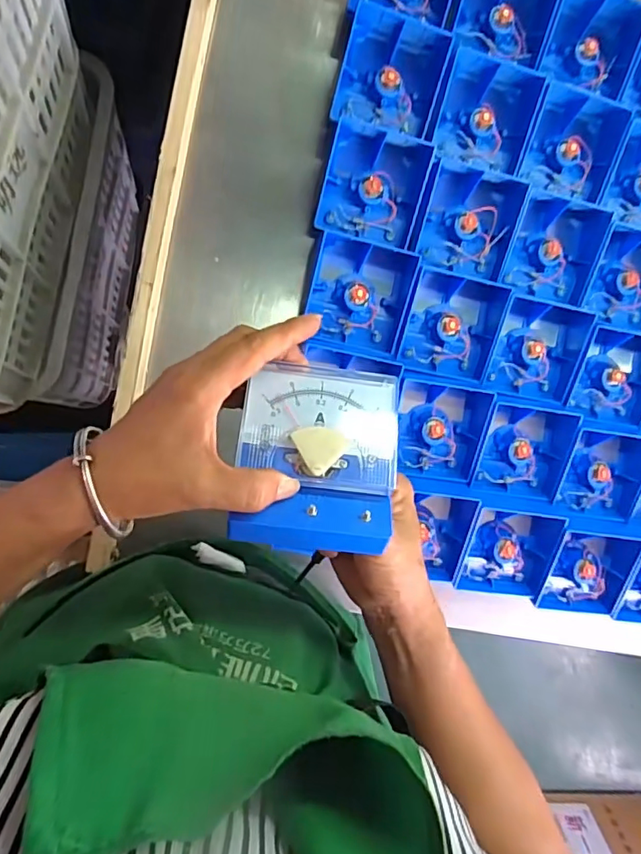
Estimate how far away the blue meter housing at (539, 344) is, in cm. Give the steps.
Endpoints: (555, 305), (524, 398)
Real size ≈ 9.9 cm
Apparent size = √((555 − 524)² + (398 − 305)²) = 98 px
Focal length ≈ 510 px
Distance from the camera = focal length × real size ÷ apparent size = 510 × 9.9 ÷ 98 = 51.5 cm
